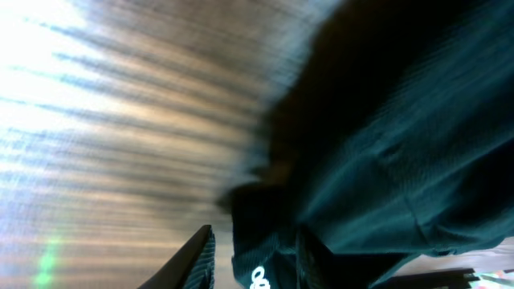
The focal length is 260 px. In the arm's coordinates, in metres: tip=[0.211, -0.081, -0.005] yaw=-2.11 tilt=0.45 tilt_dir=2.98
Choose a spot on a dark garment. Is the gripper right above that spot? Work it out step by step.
Dark garment: at (422, 183)
Spot straight below the gripper: (254, 237)
Gap right in the image ≈ 0.048 m
Gap up in the image ≈ 0.030 m
Image right, in the arm's axes = (cos(yaw), sin(yaw)) = (cos(-2.11), sin(-2.11)) = (-0.513, -0.858)
Image up, in the arm's axes = (-sin(yaw), cos(yaw)) = (0.858, -0.513)
Move = gap right × image right + gap up × image up = 0.048 × (-0.513, -0.858) + 0.030 × (0.858, -0.513) = (0.001, -0.057) m
Goal = tip + move = (0.211, -0.081) + (0.001, -0.057) = (0.212, -0.138) m
Length of the move = √(0.001² + (-0.057)²) = 0.057 m
Lined up (within 0.02 m)? 0.057 ≥ 0.02, so no
